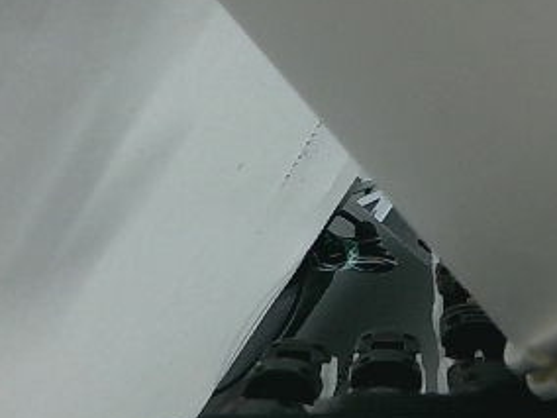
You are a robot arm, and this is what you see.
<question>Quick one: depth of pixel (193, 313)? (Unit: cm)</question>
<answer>Roughly 46.6 cm.</answer>
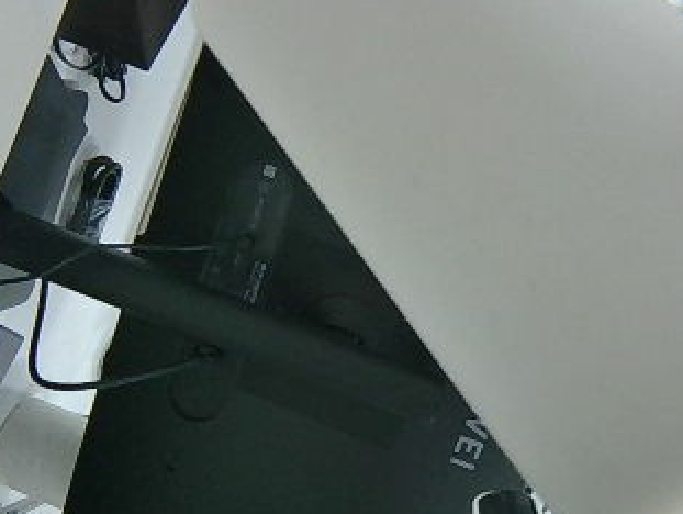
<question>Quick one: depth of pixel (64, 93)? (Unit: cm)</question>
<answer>Roughly 68.7 cm.</answer>
